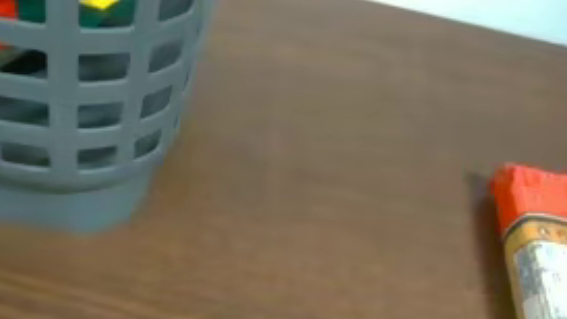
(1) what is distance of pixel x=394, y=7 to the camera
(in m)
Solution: 0.613 meters
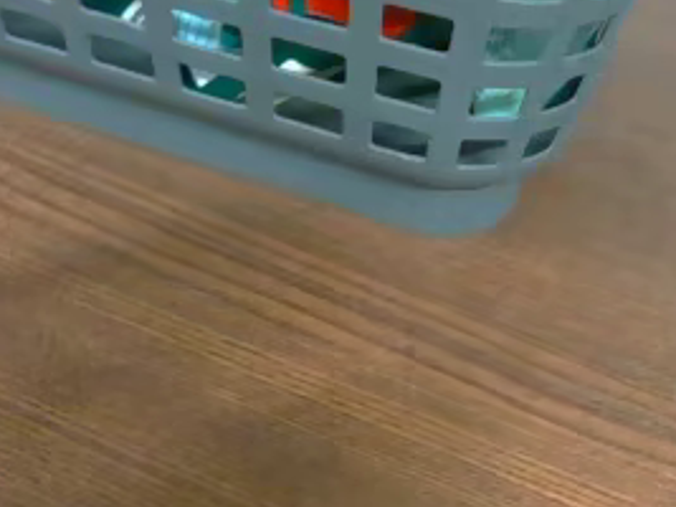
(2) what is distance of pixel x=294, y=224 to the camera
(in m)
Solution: 0.329 meters
